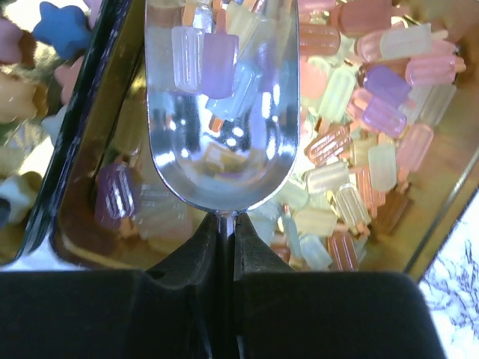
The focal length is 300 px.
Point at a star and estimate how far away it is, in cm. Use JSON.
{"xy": [62, 29], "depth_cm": 12.7}
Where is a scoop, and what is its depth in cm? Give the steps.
Position in the image: (255, 145)
Opposite edges: (153, 161), (294, 159)
Size in the image = sqrt((294 - 153)**2 + (161 - 159)**2) = 141 px
Actual size ~ 5.3 cm
Depth = focal length * actual size / size in the image = 300 * 5.3 / 141 = 11.3 cm
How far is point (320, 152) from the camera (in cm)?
16.9
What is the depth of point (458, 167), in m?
0.152
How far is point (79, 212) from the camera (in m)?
0.142
